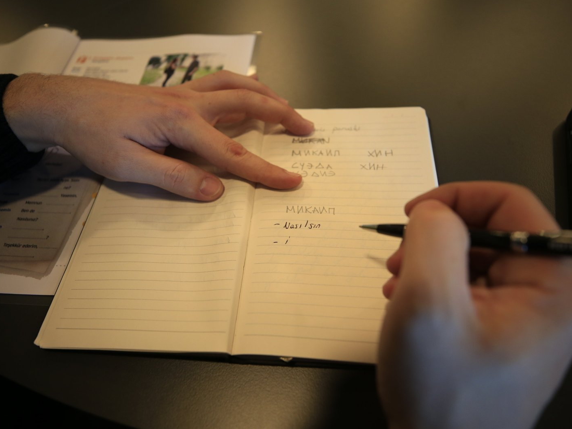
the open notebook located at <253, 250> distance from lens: 236 mm
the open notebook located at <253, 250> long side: 250 mm
